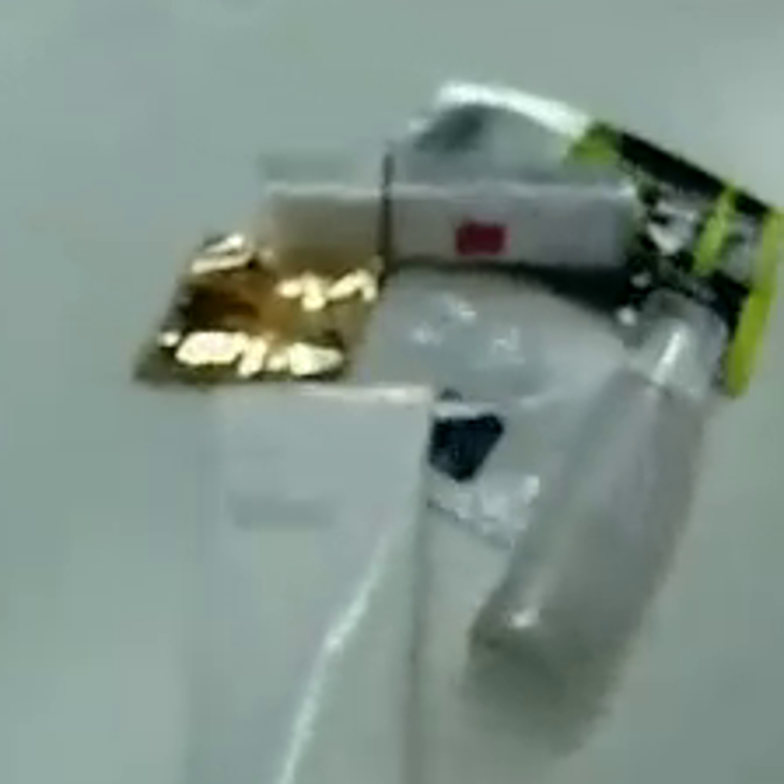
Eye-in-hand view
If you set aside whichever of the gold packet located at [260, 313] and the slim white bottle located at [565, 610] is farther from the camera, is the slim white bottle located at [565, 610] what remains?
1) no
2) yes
2
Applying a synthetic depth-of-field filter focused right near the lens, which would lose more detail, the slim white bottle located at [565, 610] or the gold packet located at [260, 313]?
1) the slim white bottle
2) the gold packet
2
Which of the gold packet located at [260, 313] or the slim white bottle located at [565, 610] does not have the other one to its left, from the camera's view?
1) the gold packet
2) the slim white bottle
1
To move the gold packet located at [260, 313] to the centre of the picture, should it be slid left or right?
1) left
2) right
2
